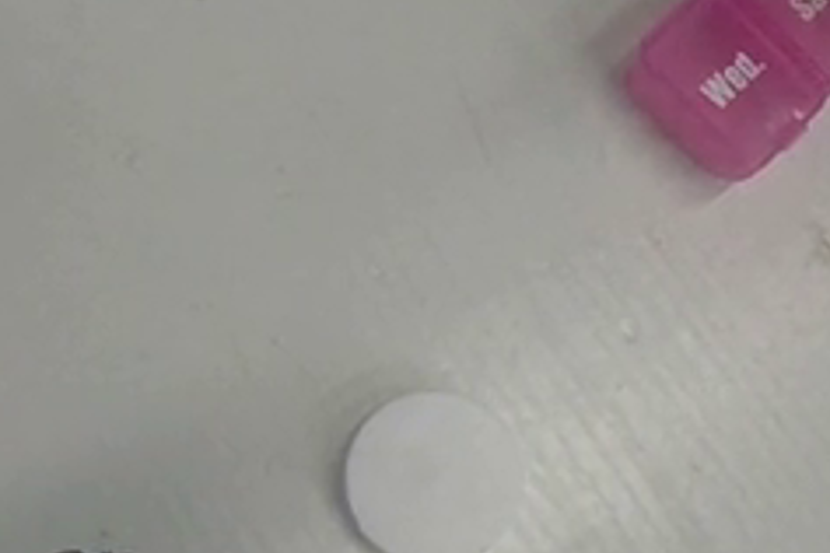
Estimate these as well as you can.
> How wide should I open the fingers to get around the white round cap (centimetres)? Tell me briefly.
About 3.9 cm across.
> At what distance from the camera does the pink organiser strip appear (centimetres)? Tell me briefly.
Its depth is about 30.7 cm.
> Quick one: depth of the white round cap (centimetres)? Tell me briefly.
I'd say 30.6 cm.
